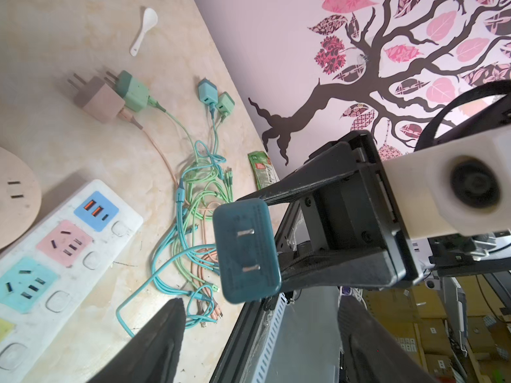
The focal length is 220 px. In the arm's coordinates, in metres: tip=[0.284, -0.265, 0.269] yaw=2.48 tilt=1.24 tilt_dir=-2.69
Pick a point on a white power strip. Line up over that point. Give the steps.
White power strip: at (8, 312)
Where the gripper would land: (70, 322)
Offset right in the picture ~ -0.046 m
Offset up in the picture ~ 0.007 m
Picture right, in the arm's axes = (cos(yaw), sin(yaw)) = (cos(2.48), sin(2.48)) = (-0.789, 0.614)
Picture up, in the arm's axes = (-sin(yaw), cos(yaw)) = (-0.614, -0.789)
Move = offset right * picture right + offset up * picture up = -0.046 * (-0.789, 0.614) + 0.007 * (-0.614, -0.789) = (0.032, -0.034) m
Goal = tip + move = (0.284, -0.265) + (0.032, -0.034) = (0.316, -0.299) m
Length of the move = sqrt(0.032**2 + (-0.034)**2) = 0.047 m
Lined up already (within 0.02 m)? 0.047 >= 0.02, so no
